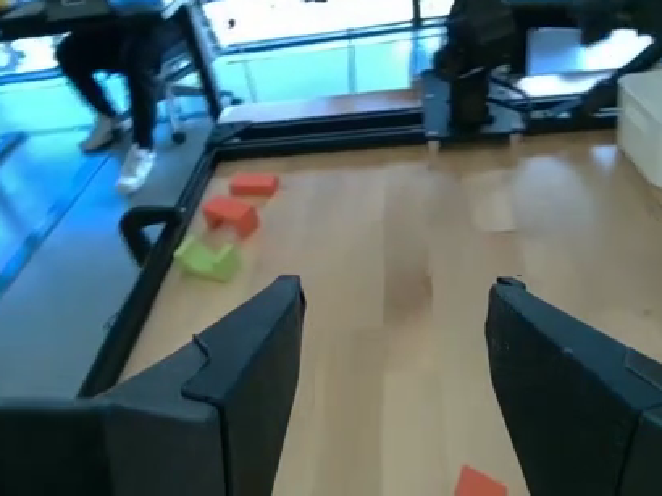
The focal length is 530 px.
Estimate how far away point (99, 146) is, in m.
2.740
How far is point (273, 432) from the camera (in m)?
0.081
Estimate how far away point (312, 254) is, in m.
0.582
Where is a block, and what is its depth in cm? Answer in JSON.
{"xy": [231, 212], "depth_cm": 61.6}
